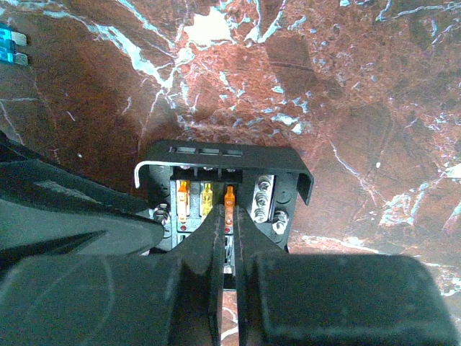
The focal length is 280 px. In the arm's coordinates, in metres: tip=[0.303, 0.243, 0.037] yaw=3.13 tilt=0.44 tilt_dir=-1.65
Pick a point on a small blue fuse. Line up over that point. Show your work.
Small blue fuse: at (15, 58)
Going straight down, the gripper lands at: (221, 203)
Error right in the picture ≈ -0.100 m
Error up in the picture ≈ 0.075 m
Picture right, in the arm's axes = (cos(yaw), sin(yaw)) = (cos(3.13), sin(3.13)) = (-1.000, 0.012)
Picture up, in the arm's axes = (-sin(yaw), cos(yaw)) = (-0.012, -1.000)
Move = error right × picture right + error up × picture up = -0.100 × (-1.000, 0.012) + 0.075 × (-0.012, -1.000) = (0.099, -0.076) m
Target = tip + move = (0.303, 0.243) + (0.099, -0.076) = (0.402, 0.167) m
Distance to move = √(0.099² + (-0.076)²) = 0.125 m
Lined up before moving (within 0.02 m)? 0.125 ≥ 0.02, so no
